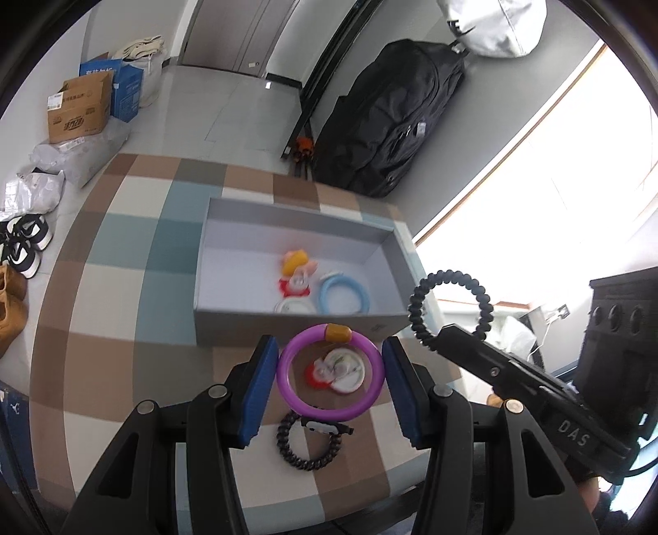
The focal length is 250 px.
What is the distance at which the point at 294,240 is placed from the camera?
0.236m

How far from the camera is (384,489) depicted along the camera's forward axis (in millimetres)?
159

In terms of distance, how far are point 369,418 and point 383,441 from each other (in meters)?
0.027

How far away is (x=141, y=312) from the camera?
0.158 metres

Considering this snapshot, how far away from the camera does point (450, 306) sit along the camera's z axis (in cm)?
93.3

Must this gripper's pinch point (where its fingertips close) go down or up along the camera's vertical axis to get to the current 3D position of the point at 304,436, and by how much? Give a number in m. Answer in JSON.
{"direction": "down", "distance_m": 0.083}

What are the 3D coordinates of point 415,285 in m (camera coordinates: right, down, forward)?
(0.079, 0.004, 0.220)

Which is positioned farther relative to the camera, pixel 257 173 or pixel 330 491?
pixel 257 173

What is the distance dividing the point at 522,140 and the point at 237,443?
0.519 meters

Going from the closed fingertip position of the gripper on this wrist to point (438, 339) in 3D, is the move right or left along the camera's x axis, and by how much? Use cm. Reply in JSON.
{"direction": "right", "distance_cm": 6.2}

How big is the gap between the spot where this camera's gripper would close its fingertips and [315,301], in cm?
10.8

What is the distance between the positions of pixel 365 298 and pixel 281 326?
0.122m

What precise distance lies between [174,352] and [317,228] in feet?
0.530

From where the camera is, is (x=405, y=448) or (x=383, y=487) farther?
(x=405, y=448)

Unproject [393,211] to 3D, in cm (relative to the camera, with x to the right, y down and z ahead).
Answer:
(10.7, -11.5, 39.9)

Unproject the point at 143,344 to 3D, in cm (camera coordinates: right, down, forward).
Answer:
(-13.7, 4.7, 14.7)

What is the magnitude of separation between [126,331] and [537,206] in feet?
2.534

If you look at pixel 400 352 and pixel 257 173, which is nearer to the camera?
pixel 400 352

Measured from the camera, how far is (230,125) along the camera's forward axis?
108.5 cm

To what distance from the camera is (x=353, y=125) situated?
1.505ft

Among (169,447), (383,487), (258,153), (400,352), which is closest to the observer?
(169,447)

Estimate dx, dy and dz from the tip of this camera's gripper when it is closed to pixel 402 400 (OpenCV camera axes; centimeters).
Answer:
(2.7, 0.9, -4.8)

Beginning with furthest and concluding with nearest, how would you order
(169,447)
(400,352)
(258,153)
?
1. (258,153)
2. (400,352)
3. (169,447)

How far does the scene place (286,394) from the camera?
0.345 feet

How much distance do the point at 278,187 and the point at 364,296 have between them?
6.99 inches

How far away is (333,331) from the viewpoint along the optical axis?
12.1cm

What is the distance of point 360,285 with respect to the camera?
265 mm
